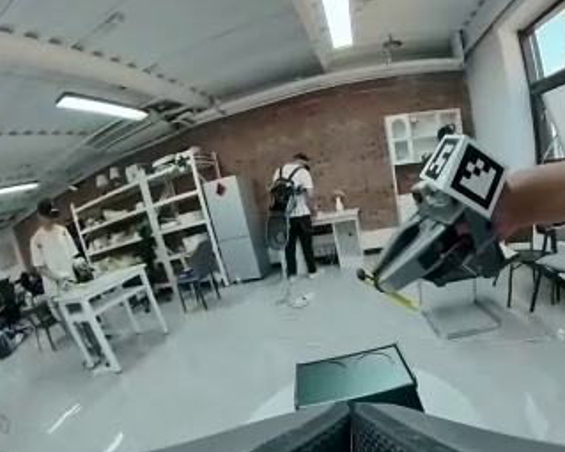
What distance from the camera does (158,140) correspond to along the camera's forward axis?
496.3 cm

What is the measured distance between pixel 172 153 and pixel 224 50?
7.609ft

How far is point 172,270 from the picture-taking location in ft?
15.318

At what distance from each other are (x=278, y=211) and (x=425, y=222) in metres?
3.276

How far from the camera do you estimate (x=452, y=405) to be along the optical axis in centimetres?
40.7

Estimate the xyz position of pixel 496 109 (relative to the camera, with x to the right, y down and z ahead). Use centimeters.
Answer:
(267.9, -168.5, 273.6)

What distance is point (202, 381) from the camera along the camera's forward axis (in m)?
1.905

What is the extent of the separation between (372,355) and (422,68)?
14.126 ft

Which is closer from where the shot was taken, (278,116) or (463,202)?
(463,202)

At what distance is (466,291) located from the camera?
224.9 centimetres

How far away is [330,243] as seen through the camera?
4437 millimetres

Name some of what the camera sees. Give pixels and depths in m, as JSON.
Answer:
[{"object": "box", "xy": [353, 380], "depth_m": 0.493}]

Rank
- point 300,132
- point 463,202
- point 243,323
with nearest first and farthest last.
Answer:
point 463,202
point 243,323
point 300,132

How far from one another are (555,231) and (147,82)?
4734mm

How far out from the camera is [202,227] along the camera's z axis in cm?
469.4

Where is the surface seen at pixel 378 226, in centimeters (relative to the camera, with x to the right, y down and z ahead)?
(156.8, -2.9, 425.2)

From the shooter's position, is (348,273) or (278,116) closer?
(348,273)

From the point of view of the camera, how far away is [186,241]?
14.496 ft
